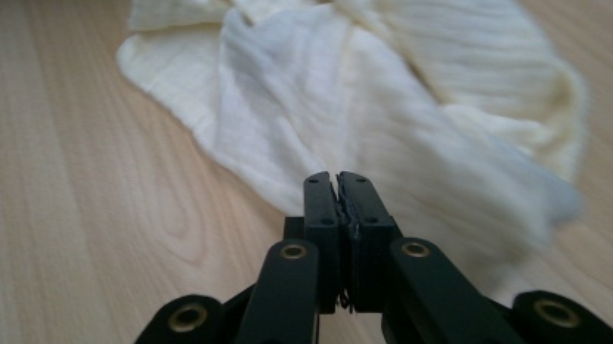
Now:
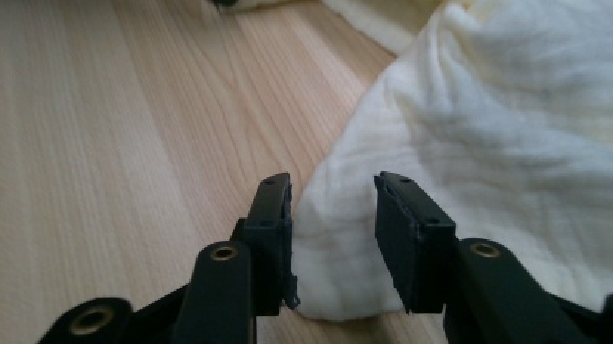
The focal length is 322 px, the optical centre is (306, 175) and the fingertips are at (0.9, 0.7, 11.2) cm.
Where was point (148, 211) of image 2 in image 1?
[51, 261]
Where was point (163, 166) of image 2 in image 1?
[71, 212]
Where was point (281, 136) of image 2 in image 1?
[189, 184]
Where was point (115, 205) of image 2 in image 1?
[18, 254]
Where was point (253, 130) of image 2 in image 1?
[163, 178]
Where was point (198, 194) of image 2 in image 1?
[104, 242]
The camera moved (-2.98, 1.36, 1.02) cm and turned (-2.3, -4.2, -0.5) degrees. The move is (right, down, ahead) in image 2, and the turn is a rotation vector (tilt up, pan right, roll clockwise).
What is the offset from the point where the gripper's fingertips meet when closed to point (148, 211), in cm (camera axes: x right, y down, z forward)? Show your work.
Match in image 1: (51, 261)
Lens distortion: small
Corrected for the turn = (51, 261) rotated by (2.3, 4.2, 0.5) degrees = (89, 241)
Shift in x = 89 − 148 = -59 px
Pixels from centre = 89 − 306 = -217 px
Depth = (focal length × move right − pixels from centre × move ahead) ÷ shift = (322 × (-2.98) − (-217) × 1.02) ÷ (-59) = (-959.56 − (-221.34)) ÷ (-59) = -738.22 ÷ (-59) = 12.5 cm
Right of the camera = (x − centre x) × depth ÷ focal length = (148 − 306) × 12.5 ÷ 322 = -6.1 cm
Down from the camera = (y − centre y) × depth ÷ focal length = (211 − 175) × 12.5 ÷ 322 = 1.4 cm
Offset = (right, down, depth) − fingertips = (-6.1, 1.4, 12.5) − (0.9, 0.7, 11.2) = (-7.0, 0.7, 1.3) cm
Between the fingers? no
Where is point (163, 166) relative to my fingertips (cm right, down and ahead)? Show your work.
Match in image 1: (71, 212)
Lens distortion: small
Corrected for the turn = (71, 212) rotated by (2.3, 4.2, 0.5) degrees = (106, 196)
Shift in x = 106 − 163 = -57 px
Pixels from centre = 106 − 306 = -200 px
Depth = (focal length × move right − pixels from centre × move ahead) ÷ shift = (322 × (-2.98) − (-200) × 1.02) ÷ (-57) = (-959.56 − (-204)) ÷ (-57) = -755.56 ÷ (-57) = 13.3 cm
Right of the camera = (x − centre x) × depth ÷ focal length = (163 − 306) × 13.3 ÷ 322 = -5.9 cm
Down from the camera = (y − centre y) × depth ÷ focal length = (166 − 175) × 13.3 ÷ 322 = -0.4 cm
Offset = (right, down, depth) − fingertips = (-5.9, -0.4, 13.3) − (0.9, 0.7, 11.2) = (-6.8, -1.1, 2.1) cm
Between the fingers? no
